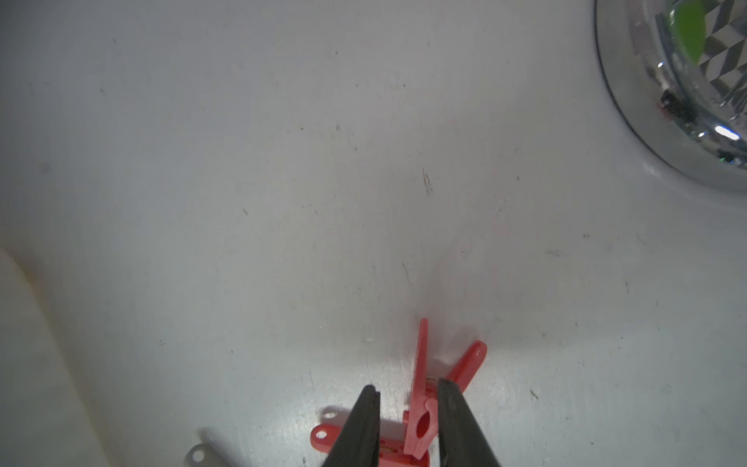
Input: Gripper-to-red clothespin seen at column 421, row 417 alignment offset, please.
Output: 0.013 m to the right / 0.030 m down
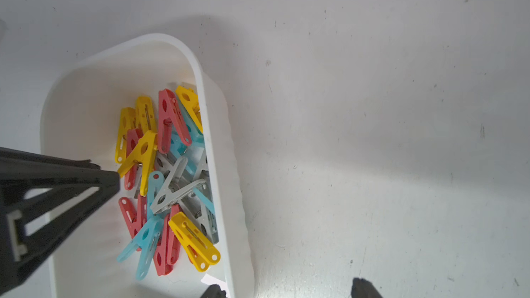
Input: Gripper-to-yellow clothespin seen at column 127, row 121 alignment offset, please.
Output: 0.144 m to the left / 0.003 m up
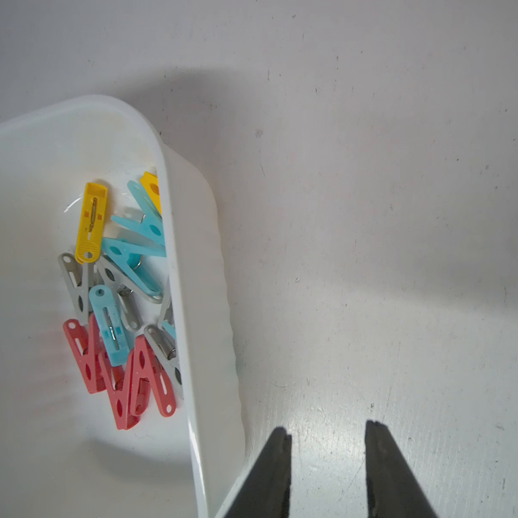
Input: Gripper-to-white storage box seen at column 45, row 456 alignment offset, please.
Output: 0.176 m to the left / 0.109 m down
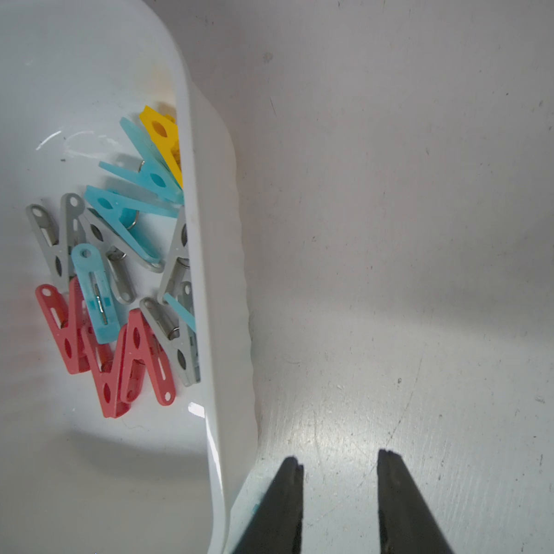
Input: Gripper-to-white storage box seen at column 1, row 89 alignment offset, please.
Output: 0.164 m to the left / 0.100 m up
